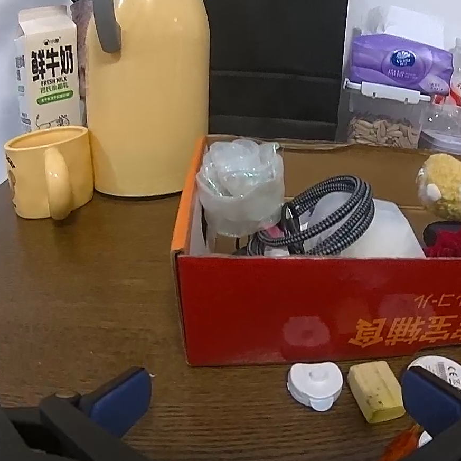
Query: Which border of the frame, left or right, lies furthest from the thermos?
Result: right
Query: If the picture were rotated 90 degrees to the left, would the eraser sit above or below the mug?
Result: above
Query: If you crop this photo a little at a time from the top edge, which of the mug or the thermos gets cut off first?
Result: the thermos
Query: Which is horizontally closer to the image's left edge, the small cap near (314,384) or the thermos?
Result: the thermos
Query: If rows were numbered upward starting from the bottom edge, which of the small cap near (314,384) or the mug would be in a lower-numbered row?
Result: the small cap
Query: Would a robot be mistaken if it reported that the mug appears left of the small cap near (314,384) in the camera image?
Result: no
